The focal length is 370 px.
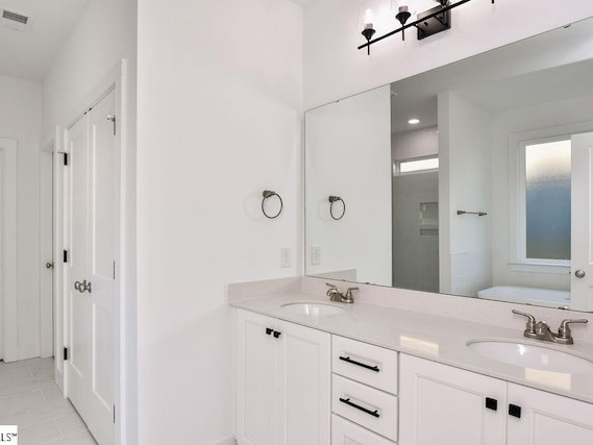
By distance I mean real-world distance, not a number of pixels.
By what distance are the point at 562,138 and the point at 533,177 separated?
182mm

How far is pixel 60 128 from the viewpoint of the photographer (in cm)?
290

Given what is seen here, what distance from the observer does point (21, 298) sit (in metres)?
3.57

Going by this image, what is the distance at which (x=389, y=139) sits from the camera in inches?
82.8

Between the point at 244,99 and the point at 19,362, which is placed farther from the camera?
the point at 19,362

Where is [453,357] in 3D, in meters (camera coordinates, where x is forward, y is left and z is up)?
(1.18, -0.50, -0.43)

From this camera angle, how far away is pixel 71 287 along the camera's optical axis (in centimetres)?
272

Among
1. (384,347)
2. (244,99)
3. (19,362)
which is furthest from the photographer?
(19,362)

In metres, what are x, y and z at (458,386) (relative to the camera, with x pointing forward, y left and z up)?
(1.14, -0.50, -0.51)

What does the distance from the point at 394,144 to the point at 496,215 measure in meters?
0.67

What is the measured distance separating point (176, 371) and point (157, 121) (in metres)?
1.26

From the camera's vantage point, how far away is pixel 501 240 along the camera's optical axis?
1651mm

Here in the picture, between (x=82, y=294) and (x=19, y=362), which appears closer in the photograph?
(x=82, y=294)

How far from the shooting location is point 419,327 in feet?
5.11

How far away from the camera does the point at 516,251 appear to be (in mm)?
1616

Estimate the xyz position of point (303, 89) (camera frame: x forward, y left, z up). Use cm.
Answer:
(249, -5, 90)

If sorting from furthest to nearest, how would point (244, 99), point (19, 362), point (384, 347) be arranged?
point (19, 362), point (244, 99), point (384, 347)

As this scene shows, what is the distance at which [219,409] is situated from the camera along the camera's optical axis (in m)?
2.01

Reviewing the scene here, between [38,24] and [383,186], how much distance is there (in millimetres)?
2649

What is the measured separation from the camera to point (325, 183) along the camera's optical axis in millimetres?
2413

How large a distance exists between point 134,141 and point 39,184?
259 centimetres

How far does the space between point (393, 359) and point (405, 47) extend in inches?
61.1

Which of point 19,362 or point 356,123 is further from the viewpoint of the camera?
point 19,362
